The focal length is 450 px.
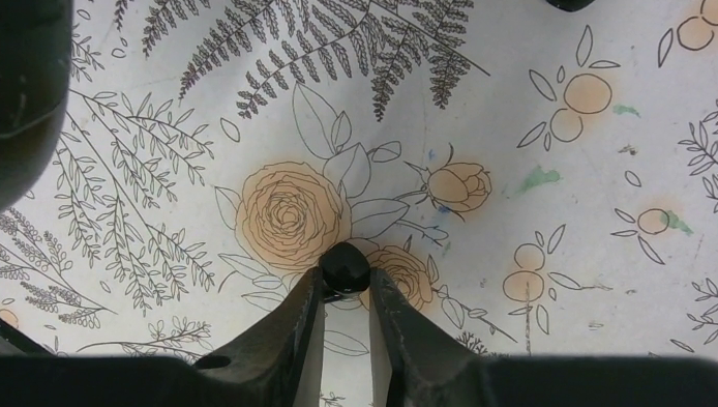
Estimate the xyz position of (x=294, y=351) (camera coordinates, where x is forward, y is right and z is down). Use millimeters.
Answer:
(80, -12, 27)

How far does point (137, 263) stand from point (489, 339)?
133mm

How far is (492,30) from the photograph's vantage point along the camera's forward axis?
13.1 cm

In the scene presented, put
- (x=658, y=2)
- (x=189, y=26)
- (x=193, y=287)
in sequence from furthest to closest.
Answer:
1. (x=193, y=287)
2. (x=189, y=26)
3. (x=658, y=2)

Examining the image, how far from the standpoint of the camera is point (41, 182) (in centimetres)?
16.7

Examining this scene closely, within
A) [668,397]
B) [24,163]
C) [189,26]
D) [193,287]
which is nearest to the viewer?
[668,397]

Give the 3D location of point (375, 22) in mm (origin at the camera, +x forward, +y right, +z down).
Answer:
(135, 5, -54)

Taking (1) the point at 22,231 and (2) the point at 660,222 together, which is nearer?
(2) the point at 660,222

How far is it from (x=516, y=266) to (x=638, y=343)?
46mm

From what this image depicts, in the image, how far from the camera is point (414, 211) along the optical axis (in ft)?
0.478

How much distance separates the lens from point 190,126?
5.99 inches

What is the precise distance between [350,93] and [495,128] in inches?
1.79

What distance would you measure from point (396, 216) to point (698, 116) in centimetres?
9.0

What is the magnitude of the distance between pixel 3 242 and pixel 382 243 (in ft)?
0.508

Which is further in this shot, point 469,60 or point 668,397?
point 469,60

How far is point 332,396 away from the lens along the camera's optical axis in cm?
16.6

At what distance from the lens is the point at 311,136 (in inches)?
5.75

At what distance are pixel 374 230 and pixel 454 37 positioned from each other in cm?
6.4

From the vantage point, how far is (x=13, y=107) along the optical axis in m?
0.056

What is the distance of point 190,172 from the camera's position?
15.6 cm

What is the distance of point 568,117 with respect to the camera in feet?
0.434

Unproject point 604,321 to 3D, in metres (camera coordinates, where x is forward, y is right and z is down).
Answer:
(0.143, 0.079, 0.038)

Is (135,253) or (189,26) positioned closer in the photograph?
(189,26)
